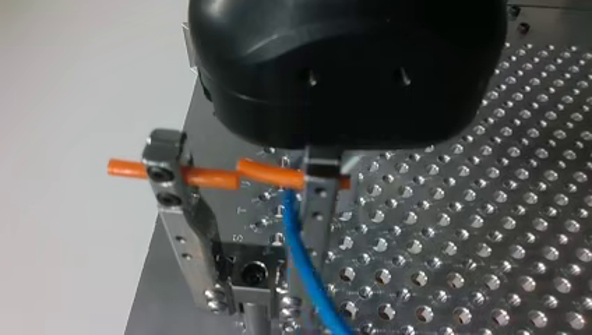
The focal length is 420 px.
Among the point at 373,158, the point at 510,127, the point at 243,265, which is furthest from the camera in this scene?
the point at 510,127

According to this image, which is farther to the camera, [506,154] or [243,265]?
[506,154]

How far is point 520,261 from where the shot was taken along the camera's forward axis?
245 mm

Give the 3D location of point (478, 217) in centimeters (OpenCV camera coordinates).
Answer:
(11.0, 2.3, 26.4)

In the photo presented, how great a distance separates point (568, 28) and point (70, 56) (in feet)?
1.464

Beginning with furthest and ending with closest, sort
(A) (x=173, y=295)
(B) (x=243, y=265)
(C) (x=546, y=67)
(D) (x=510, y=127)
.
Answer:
(C) (x=546, y=67), (D) (x=510, y=127), (A) (x=173, y=295), (B) (x=243, y=265)

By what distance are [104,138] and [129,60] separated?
8.8 centimetres

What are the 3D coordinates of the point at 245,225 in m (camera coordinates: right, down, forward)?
(-0.033, 0.027, 0.253)

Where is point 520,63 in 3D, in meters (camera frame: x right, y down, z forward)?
(0.187, -0.100, 0.363)

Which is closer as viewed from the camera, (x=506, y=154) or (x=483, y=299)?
(x=483, y=299)

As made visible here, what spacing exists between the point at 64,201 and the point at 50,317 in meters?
0.074

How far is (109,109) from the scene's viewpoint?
1.027ft

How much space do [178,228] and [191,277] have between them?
2.2 centimetres

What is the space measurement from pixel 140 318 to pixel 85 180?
104mm

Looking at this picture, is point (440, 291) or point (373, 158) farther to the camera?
point (373, 158)

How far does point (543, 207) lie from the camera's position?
0.270 meters

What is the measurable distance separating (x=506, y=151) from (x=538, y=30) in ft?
0.564

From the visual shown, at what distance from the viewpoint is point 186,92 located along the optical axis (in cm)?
32.8

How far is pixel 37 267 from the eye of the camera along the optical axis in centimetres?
23.4

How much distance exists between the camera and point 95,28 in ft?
1.230

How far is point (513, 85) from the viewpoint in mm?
344

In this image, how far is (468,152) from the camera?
0.296m

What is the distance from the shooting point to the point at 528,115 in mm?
325
